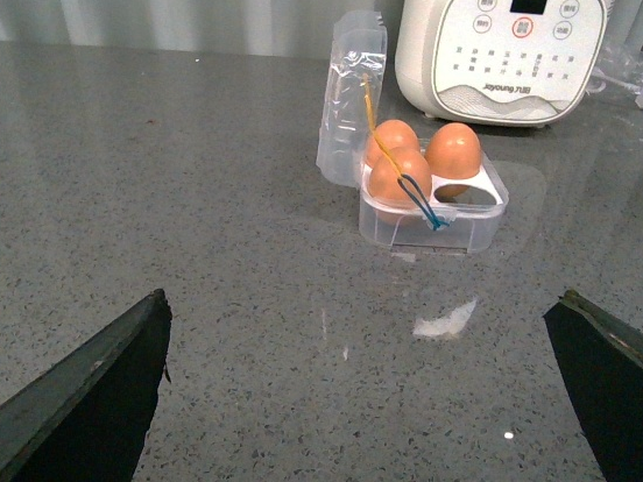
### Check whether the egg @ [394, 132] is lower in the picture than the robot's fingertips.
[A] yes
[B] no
[B]

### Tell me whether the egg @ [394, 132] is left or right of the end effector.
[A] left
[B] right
[B]

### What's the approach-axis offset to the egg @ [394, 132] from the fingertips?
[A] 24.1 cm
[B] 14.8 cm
[A]

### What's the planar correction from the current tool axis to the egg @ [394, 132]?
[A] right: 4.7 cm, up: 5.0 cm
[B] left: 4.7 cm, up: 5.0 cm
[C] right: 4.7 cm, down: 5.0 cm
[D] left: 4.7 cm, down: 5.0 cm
[C]

